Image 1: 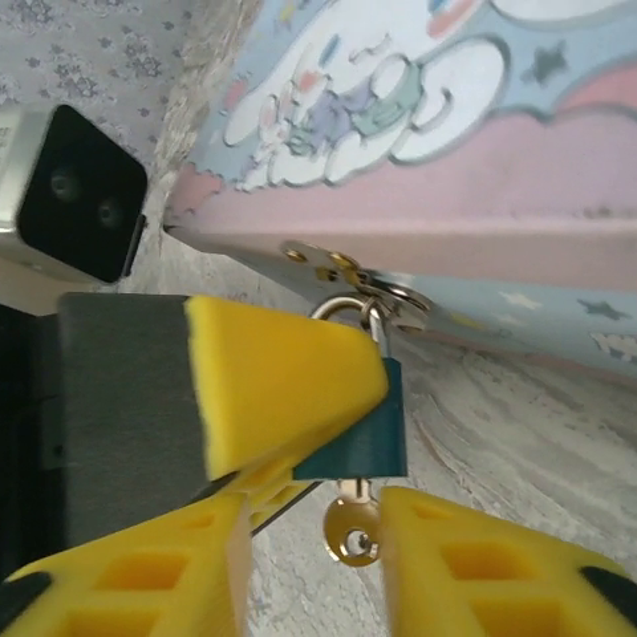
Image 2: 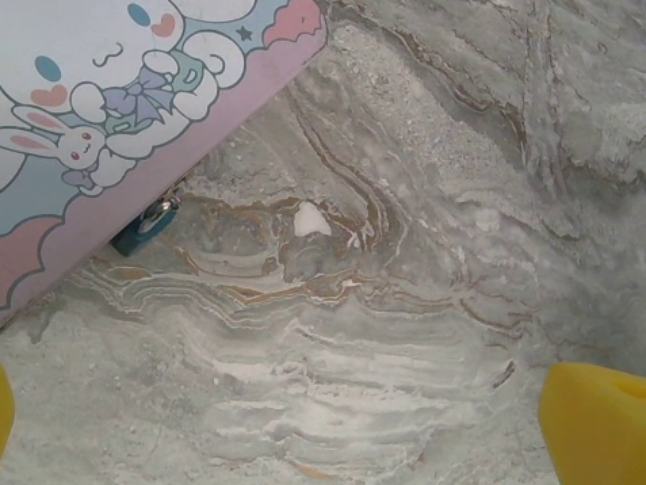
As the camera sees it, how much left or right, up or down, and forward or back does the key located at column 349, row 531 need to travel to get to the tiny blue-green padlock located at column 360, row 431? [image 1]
0.002 m right, 0.021 m up, 0.001 m back.
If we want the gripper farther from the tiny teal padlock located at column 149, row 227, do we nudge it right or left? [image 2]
Right.
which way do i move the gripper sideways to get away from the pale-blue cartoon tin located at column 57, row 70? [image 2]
Right.
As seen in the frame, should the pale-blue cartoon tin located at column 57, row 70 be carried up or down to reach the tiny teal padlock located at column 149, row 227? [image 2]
Down.
